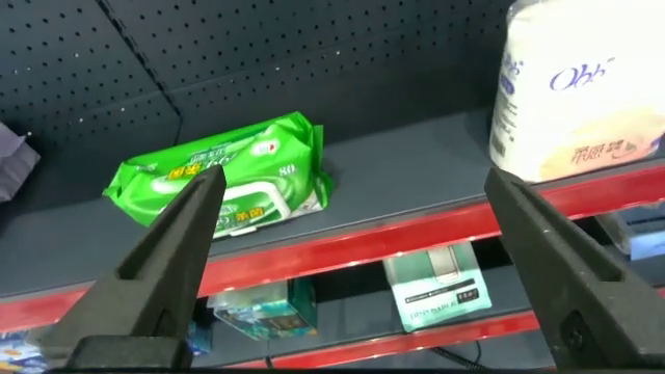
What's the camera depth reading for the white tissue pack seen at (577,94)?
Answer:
I'd estimate 27.0 cm.
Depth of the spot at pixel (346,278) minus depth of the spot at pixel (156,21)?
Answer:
27.6 cm, approximately.
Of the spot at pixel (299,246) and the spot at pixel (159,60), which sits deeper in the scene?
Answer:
The farther one is the spot at pixel (159,60).
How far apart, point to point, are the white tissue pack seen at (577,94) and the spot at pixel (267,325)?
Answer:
Estimated: 56.8 cm.
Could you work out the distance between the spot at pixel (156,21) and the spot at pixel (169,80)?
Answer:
Roughly 8.4 cm.
